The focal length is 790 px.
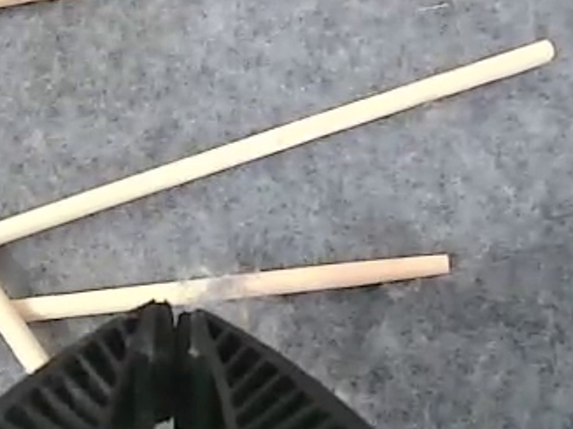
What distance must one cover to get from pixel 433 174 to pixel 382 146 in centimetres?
1.4

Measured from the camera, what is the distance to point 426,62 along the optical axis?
202 millimetres

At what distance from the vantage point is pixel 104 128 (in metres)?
0.20

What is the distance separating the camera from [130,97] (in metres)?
0.20

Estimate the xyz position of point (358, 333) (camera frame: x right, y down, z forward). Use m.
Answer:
(0.016, 0.027, 0.183)

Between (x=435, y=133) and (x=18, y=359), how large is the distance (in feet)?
0.38

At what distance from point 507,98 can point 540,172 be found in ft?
0.07

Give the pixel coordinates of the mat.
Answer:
[267,349]

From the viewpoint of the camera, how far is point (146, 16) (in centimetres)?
21.2

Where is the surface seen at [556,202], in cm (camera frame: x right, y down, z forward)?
(6.3, -0.3, 18.9)

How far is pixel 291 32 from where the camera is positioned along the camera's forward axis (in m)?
0.21

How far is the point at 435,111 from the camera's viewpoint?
0.648 ft

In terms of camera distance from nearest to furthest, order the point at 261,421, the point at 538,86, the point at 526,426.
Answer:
the point at 261,421, the point at 526,426, the point at 538,86

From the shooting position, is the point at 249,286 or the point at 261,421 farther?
the point at 249,286

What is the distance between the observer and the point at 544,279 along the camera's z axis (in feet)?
0.60

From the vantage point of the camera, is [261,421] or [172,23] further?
[172,23]

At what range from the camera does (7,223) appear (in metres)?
0.20

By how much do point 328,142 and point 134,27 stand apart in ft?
0.21
